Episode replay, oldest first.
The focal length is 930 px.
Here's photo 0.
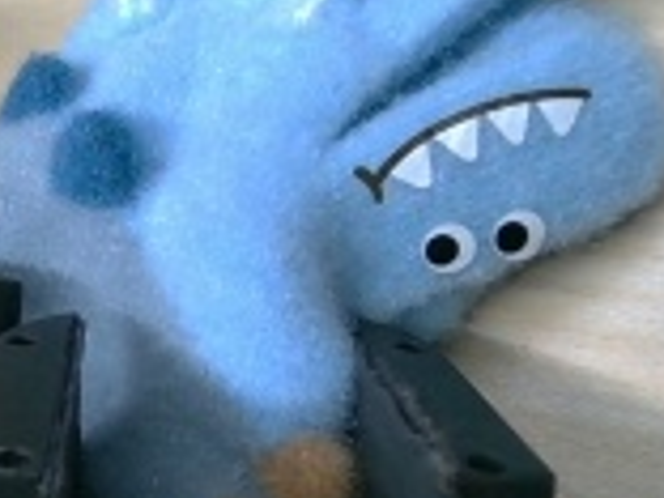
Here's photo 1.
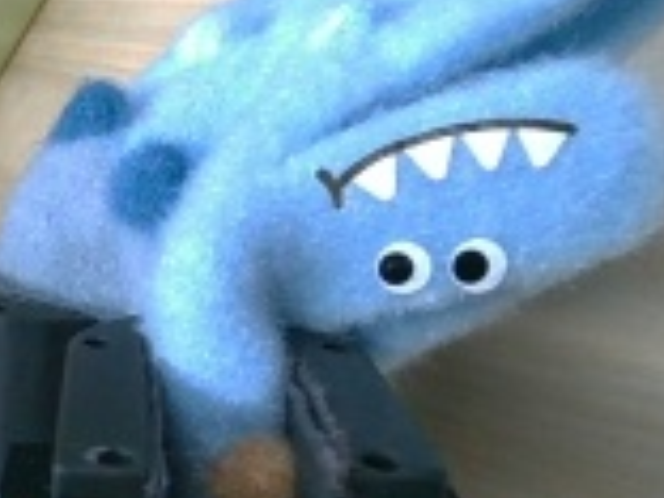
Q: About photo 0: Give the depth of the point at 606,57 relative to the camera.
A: 11 cm
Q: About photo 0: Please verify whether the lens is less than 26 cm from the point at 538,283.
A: yes
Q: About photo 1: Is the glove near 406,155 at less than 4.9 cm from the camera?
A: no
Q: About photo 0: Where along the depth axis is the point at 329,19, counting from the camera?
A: 12 cm
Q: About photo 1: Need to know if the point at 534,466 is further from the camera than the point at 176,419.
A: yes
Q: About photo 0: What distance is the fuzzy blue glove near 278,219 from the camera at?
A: 11 cm
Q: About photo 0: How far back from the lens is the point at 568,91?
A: 11 cm
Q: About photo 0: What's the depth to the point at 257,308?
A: 10 cm
